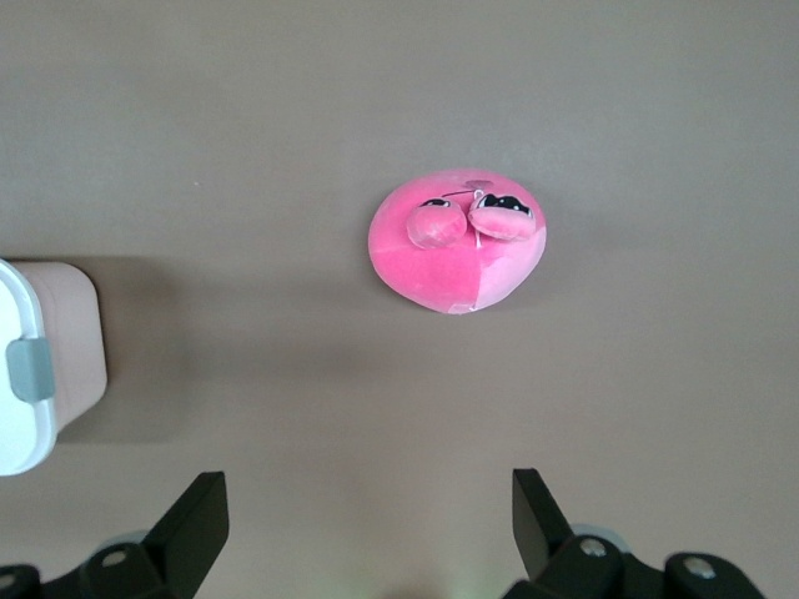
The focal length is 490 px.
Going 20 centimetres along the direction the fingers point: short of the toy at (456, 236) still?
a. No
b. Yes
b
What lateral and vertical jog brings the TCP onto the line toward the toy at (456, 236)?
a. 6.0 centimetres right; 8.6 centimetres down
b. 6.0 centimetres right; 8.6 centimetres up
c. 6.0 centimetres left; 8.6 centimetres up
d. 6.0 centimetres left; 8.6 centimetres down
b
